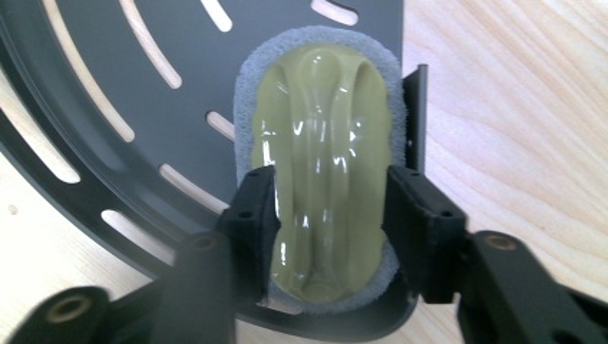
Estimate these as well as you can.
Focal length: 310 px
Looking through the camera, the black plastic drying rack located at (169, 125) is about 0.172 m away.
